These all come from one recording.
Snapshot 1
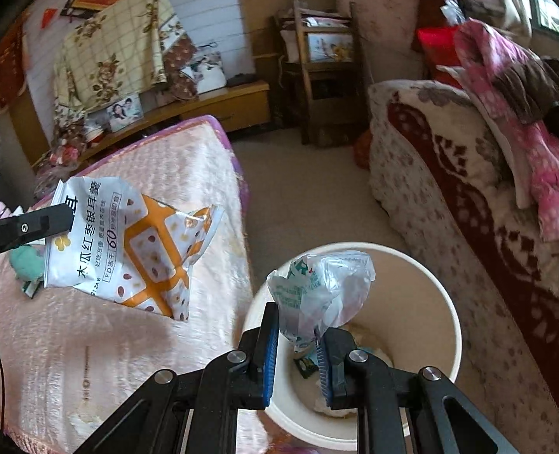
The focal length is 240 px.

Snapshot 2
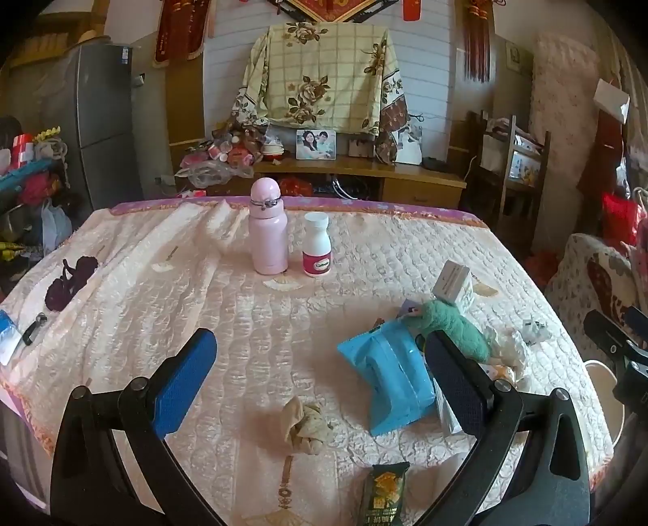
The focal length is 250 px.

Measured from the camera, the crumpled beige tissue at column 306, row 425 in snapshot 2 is 193 mm away.
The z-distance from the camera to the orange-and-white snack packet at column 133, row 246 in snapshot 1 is 125 mm.
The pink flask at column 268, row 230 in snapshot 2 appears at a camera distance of 384 mm.
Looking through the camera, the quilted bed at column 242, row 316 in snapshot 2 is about 350 mm away.
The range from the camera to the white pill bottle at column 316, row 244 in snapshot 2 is 400 mm.
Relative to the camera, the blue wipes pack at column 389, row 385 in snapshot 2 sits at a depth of 227 mm.
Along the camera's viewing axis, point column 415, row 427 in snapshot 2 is 215 mm out.
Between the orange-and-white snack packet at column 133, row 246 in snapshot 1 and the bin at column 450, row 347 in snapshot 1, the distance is 322 mm.
